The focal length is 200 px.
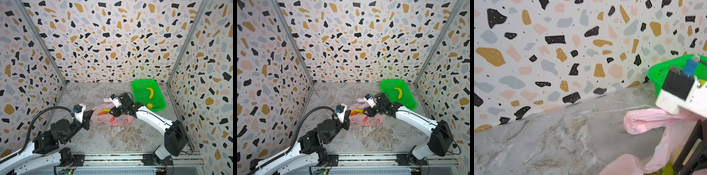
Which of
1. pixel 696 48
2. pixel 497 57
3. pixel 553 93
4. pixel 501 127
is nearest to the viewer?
pixel 497 57

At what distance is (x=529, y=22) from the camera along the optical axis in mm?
623

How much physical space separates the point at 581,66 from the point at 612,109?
0.167 meters

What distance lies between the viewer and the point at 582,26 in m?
0.660

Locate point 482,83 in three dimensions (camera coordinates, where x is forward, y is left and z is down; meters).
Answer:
(0.662, 0.266, -0.006)

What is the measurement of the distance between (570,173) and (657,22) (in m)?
0.540

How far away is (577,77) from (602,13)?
0.207 metres

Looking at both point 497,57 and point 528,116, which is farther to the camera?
point 528,116

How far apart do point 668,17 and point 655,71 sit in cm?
20.9

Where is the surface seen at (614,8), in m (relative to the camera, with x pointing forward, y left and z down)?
(0.659, -0.081, -0.229)

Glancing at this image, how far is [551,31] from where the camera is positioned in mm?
645

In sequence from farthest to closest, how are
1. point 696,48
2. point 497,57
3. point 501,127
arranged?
1. point 696,48
2. point 501,127
3. point 497,57

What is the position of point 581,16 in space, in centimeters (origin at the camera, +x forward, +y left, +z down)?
(64.8, 1.7, -19.0)

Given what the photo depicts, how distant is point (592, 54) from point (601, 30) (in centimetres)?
8.1

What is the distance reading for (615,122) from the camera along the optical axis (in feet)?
2.034

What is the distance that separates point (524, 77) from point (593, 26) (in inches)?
9.54

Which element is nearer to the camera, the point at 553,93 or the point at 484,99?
the point at 484,99

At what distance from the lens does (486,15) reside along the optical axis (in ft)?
1.950

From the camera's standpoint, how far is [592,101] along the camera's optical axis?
725 millimetres

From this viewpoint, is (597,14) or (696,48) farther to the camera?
(696,48)

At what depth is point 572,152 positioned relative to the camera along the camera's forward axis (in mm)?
558

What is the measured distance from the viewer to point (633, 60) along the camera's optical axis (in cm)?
75.7

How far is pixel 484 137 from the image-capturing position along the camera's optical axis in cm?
66.4
